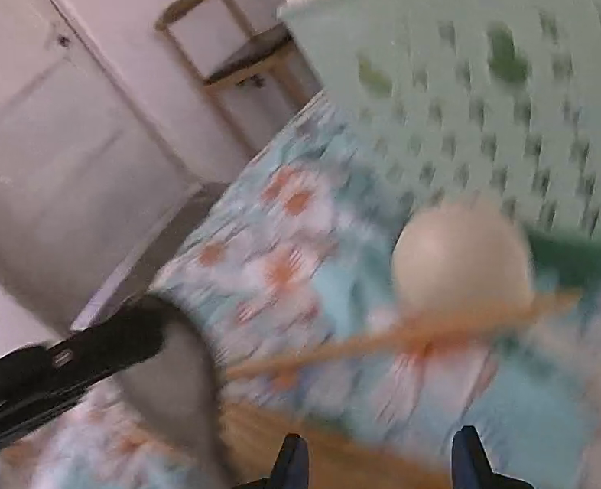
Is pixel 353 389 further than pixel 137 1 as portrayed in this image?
No

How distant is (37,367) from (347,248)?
17.0 centimetres

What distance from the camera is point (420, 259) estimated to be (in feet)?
0.645

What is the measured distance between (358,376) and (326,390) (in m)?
0.016

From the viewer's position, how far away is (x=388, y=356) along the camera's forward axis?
20.1cm

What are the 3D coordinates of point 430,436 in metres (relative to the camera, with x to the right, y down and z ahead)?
(0.049, 0.073, 0.163)

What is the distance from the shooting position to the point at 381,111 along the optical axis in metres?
0.211

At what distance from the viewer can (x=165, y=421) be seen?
0.189 metres

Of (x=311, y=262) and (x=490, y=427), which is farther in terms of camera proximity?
(x=311, y=262)

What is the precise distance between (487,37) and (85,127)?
1825 millimetres

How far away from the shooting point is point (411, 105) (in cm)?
19.6

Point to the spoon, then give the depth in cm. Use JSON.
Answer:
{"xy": [183, 388], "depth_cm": 18.3}

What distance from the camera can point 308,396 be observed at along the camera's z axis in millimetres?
211

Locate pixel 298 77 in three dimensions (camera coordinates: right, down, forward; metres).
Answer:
(-0.026, -0.710, 1.918)

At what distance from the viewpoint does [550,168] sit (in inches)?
6.58

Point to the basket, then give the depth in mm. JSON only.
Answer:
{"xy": [558, 101], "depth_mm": 142}

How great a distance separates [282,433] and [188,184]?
6.172 feet

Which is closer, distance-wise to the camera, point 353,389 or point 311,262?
point 353,389

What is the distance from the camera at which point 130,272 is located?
1.816 metres
